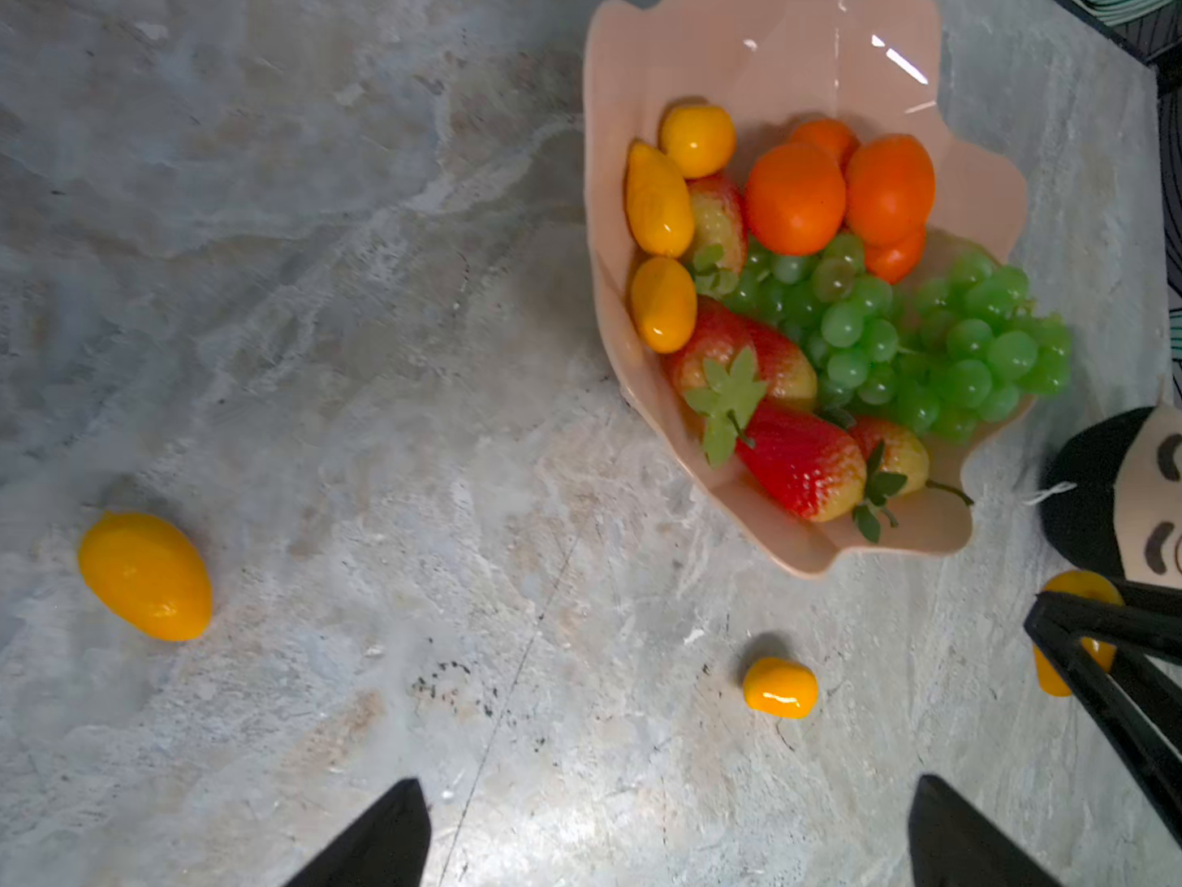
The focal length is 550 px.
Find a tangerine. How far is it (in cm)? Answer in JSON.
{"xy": [792, 180], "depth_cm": 22.3}
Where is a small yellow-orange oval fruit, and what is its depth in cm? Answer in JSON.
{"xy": [782, 685], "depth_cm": 25.7}
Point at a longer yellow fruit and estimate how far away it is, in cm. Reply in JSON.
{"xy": [143, 569], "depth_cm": 15.1}
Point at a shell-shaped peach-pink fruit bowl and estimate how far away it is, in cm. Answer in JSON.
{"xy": [782, 55], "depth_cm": 24.7}
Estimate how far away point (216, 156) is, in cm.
18.0
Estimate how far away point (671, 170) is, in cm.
20.4
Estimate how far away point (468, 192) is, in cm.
21.7
